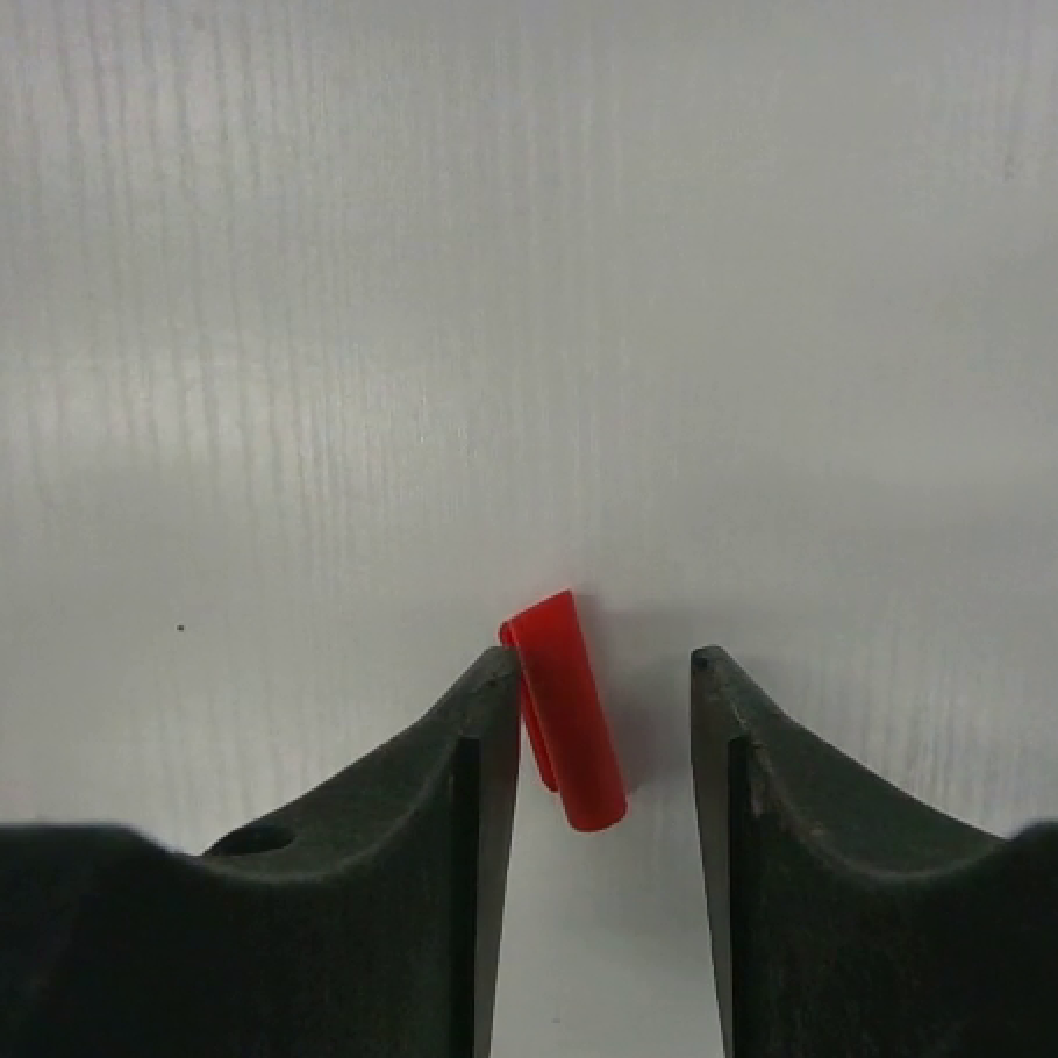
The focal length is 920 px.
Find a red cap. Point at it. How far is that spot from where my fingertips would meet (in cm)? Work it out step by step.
Where the fingertips would meet: pixel (603, 667), depth ≈ 15.0 cm
Red cap: pixel (561, 710), depth ≈ 15.6 cm
Forward = object depth - fingertip depth = 15.6 - 15.0 = 0.6 cm
Right of the fingertips ≈ -0.7 cm
Down from the fingertips ≈ 0.8 cm
Straight-line distance = sqrt(forward^2 + right^2 + down^2) = sqrt(0.6^2 + (-0.7)^2 + 0.8^2) = 1.2 cm
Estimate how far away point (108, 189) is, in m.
0.151
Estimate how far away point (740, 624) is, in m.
0.158
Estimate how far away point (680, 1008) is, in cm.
17.2
